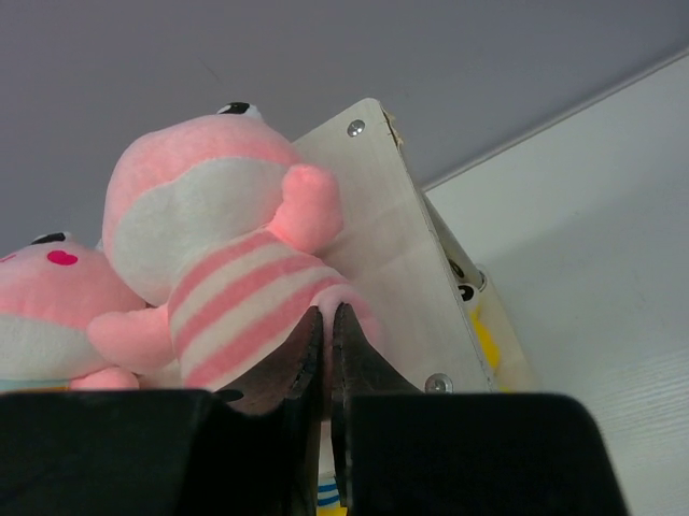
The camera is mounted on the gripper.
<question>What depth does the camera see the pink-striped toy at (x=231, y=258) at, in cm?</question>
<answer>Somewhere near 17.2 cm.</answer>
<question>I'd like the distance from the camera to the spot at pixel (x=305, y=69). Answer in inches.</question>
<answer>About 17.2 in from the camera.</answer>
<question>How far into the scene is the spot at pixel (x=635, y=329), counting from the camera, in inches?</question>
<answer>Its depth is about 17.4 in.</answer>
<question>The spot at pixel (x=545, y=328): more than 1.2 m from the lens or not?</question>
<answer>Nope</answer>
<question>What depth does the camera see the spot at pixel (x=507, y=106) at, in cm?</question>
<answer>The camera is 54.7 cm from the spot at pixel (x=507, y=106).</answer>
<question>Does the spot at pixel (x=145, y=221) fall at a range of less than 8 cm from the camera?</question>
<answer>Nope</answer>
